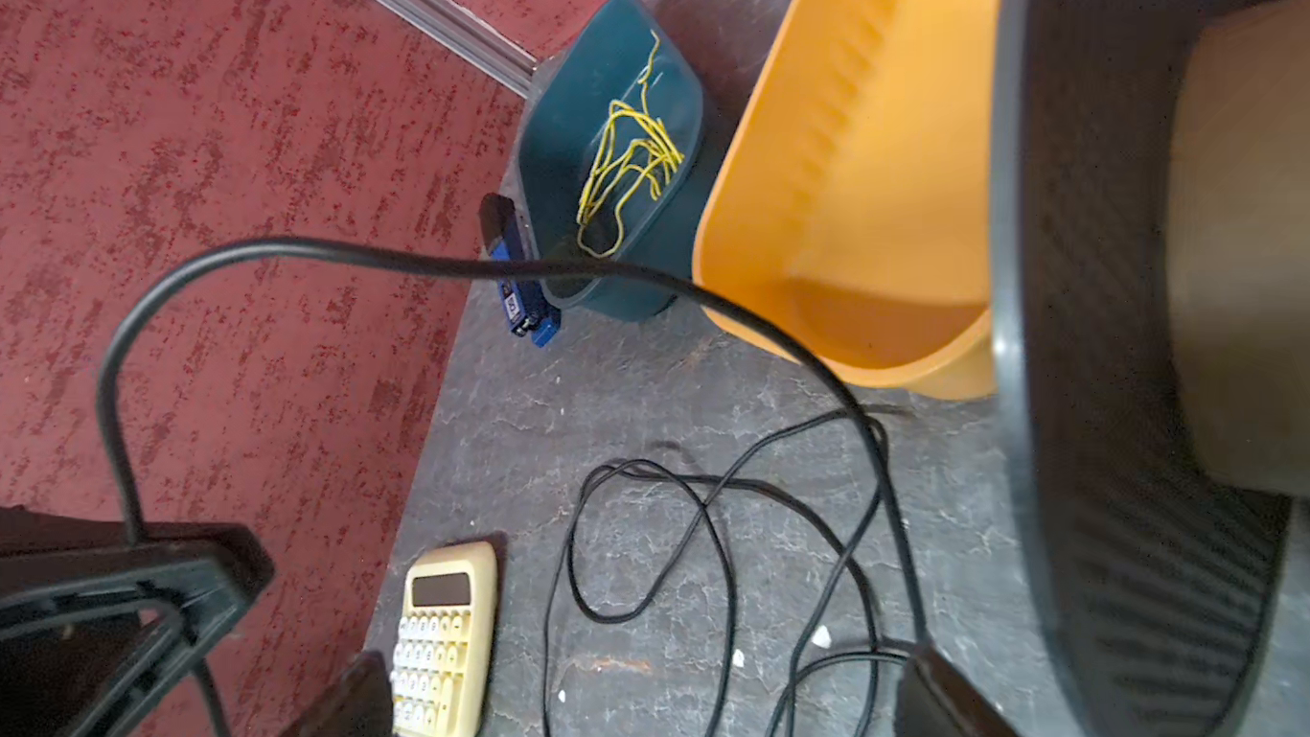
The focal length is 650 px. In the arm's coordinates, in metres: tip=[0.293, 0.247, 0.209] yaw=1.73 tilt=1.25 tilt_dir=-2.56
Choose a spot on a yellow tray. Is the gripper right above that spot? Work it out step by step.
Yellow tray: pixel (840, 237)
Where the gripper would land: (1119, 732)
Error right in the image: about -0.049 m
Error up in the image: about 0.213 m
Image right, in the arm's axes = (cos(yaw), sin(yaw)) = (cos(1.73), sin(1.73)) = (-0.159, 0.987)
Image up, in the arm's axes = (-sin(yaw), cos(yaw)) = (-0.987, -0.159)
Move = error right * image right + error up * image up = -0.049 * (-0.159, 0.987) + 0.213 * (-0.987, -0.159) = (-0.202, -0.082) m
Target = tip + move = (0.293, 0.247) + (-0.202, -0.082) = (0.091, 0.165) m
Distance to move = sqrt((-0.202)^2 + (-0.082)^2) = 0.218 m
Lined up (within 0.02 m)? 0.218 >= 0.02, so no
